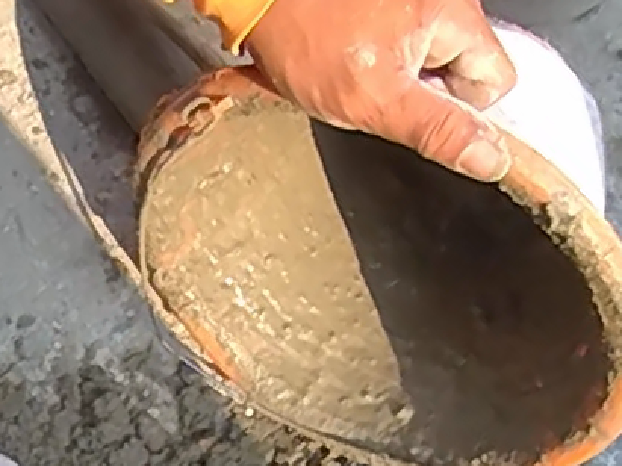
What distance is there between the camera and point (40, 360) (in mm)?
536

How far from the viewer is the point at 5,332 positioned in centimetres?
54.3

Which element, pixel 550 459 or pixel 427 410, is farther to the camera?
pixel 427 410

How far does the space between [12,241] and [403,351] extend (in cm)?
26.4

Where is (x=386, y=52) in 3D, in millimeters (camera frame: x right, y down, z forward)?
(27, -64, 307)

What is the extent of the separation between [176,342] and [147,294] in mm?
36

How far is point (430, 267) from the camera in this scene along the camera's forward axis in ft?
1.791

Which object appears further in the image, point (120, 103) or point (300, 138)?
point (120, 103)

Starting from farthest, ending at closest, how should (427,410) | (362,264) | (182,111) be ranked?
(362,264) > (427,410) > (182,111)

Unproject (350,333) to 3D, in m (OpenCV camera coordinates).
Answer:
(0.024, 0.062, 0.530)

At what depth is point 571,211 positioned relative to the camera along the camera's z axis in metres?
0.322

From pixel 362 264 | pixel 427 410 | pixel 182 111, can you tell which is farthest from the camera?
pixel 362 264

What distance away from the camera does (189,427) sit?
1.706 feet

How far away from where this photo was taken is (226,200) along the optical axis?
0.490 meters

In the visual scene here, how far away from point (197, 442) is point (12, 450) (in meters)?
0.110

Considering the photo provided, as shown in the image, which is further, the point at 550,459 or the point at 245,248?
the point at 245,248

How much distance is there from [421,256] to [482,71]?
0.244m

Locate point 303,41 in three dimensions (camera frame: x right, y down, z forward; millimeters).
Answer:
(-3, -68, 309)

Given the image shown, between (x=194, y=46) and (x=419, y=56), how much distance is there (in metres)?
0.248

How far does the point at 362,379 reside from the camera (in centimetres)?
51.7

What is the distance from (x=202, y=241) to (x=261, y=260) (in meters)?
0.046

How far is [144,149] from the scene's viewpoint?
419 mm

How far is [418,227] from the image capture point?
0.556m
